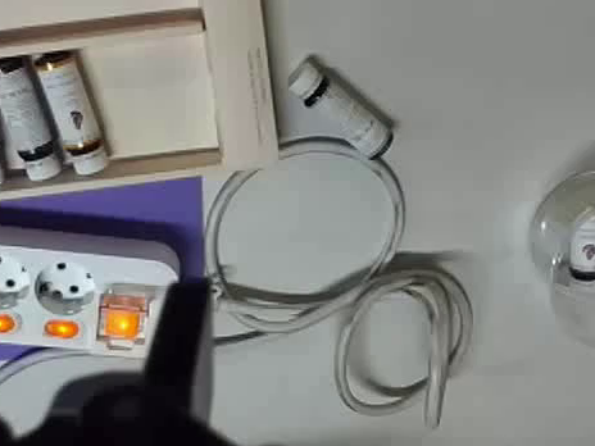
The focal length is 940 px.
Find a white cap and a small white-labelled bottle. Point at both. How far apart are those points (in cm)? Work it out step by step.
White cap: pixel (86, 164), depth ≈ 61.0 cm
Small white-labelled bottle: pixel (319, 87), depth ≈ 61.8 cm
Gap in the image plane ≈ 16.0 cm
Depth gap = 61.8 − 61.0 = 0.8 cm
Distance = √(gap in the image plane² + depth gap²) = √(16.0² + 0.8²) = 16.0 cm
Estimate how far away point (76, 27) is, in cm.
59.3
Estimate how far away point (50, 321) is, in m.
0.628
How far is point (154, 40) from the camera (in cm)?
60.5
